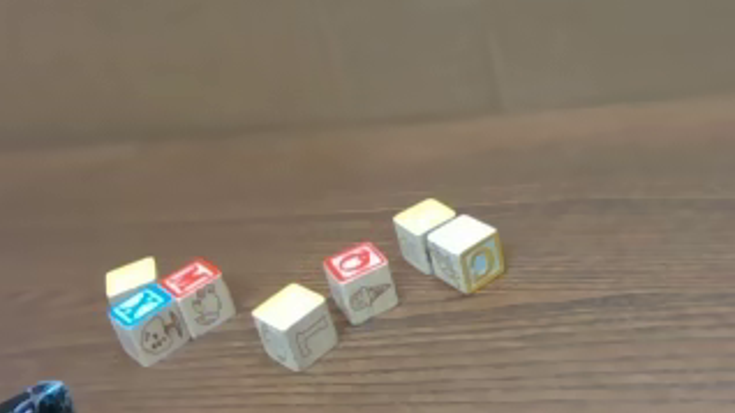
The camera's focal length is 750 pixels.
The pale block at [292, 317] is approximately 4 cm in width.
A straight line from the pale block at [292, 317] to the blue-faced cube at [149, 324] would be 9 cm long.
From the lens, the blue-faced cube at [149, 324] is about 42 cm away.
